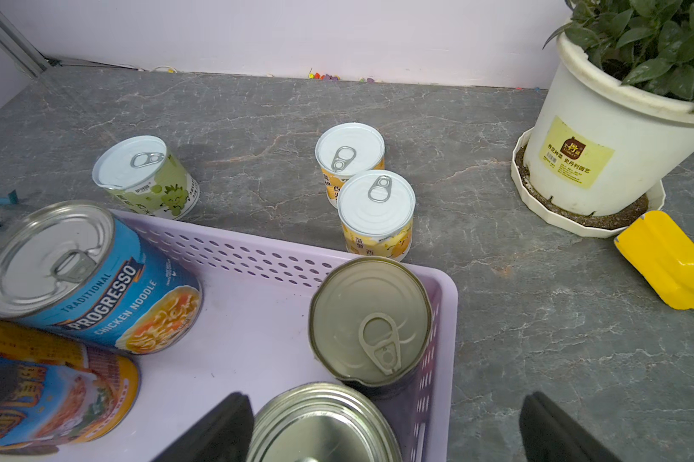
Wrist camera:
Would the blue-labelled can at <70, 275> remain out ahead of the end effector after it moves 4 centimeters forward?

yes

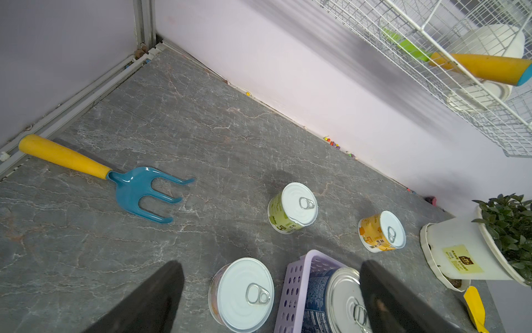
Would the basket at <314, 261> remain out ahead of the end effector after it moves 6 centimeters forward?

yes

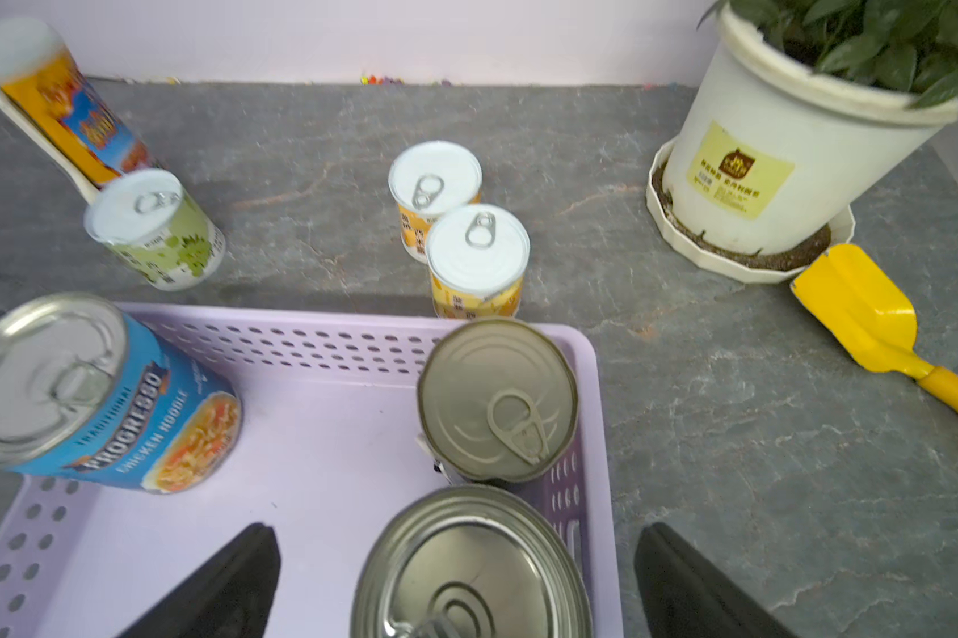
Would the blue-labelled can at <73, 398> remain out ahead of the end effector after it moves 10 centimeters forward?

no

